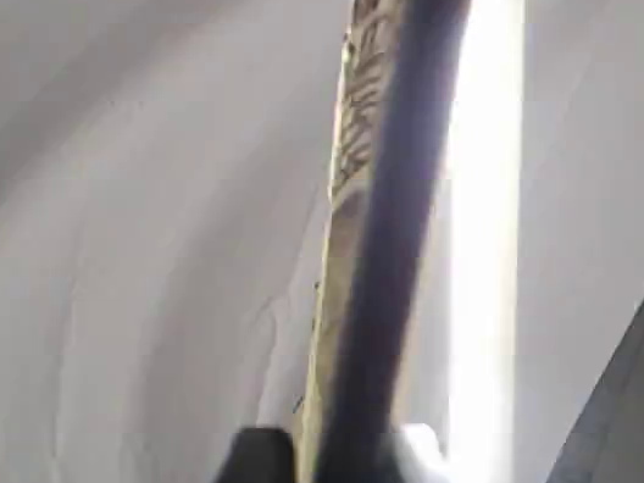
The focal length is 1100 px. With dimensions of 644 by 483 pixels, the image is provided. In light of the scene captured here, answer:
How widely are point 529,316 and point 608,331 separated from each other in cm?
13.0

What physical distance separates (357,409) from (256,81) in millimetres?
1238

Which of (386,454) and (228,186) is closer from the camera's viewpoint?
(386,454)

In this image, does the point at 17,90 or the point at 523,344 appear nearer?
the point at 17,90

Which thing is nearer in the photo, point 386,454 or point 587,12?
point 386,454

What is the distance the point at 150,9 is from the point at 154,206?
0.835ft

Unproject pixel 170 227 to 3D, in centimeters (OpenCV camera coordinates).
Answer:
(-19.6, -1.8, 141.3)

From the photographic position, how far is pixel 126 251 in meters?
1.425

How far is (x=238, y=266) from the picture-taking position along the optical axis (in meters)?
1.445

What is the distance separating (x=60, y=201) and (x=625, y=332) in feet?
2.661

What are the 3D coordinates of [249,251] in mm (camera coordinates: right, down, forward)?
(-95, 14, 1435)

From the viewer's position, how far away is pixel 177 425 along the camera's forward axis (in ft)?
5.155

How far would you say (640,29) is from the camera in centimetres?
132.9

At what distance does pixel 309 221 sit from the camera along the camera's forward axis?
1415mm

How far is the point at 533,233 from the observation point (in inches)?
57.14

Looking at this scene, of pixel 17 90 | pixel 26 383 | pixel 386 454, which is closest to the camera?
pixel 386 454

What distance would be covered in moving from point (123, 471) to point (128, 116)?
0.563m

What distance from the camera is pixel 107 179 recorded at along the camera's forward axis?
4.489 feet

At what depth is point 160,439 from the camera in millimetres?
1583

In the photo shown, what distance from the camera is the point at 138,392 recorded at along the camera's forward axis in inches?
60.72

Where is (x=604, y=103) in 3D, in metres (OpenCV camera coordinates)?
(0.349, -0.171, 1.367)

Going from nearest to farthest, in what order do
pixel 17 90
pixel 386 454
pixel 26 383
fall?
pixel 386 454
pixel 17 90
pixel 26 383

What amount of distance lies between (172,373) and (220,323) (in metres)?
0.108
